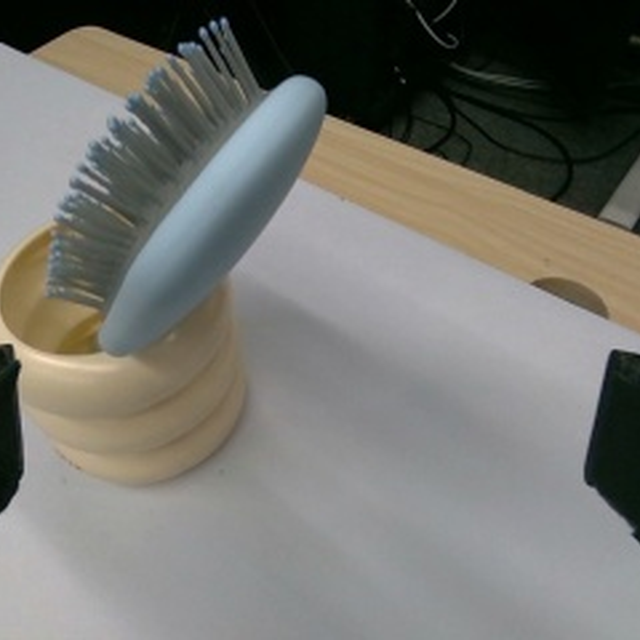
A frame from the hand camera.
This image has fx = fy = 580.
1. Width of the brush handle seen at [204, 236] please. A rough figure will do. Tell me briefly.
0.02 metres, roughly.
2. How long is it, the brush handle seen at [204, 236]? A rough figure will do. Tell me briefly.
Roughly 0.09 metres at its longest.
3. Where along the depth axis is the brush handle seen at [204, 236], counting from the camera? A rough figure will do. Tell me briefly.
The brush handle seen at [204, 236] sits about 0.12 metres away.
